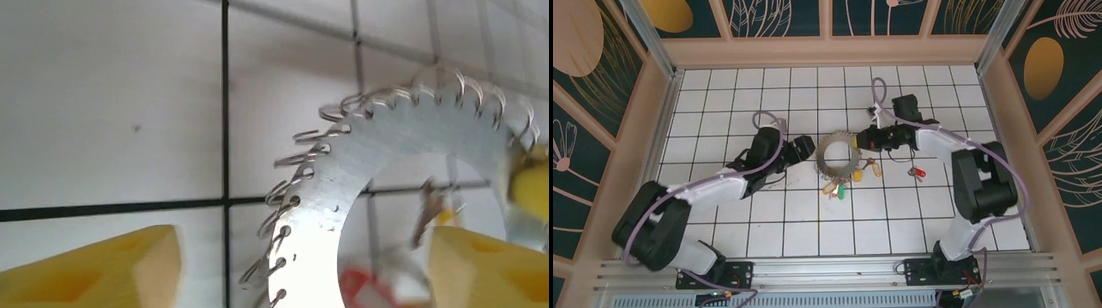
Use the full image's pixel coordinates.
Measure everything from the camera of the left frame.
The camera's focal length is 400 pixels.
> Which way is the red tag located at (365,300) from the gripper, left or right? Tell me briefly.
From the hand's current position, the red tag located at (365,300) is to the right.
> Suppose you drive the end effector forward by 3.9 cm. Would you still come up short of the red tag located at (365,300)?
Yes
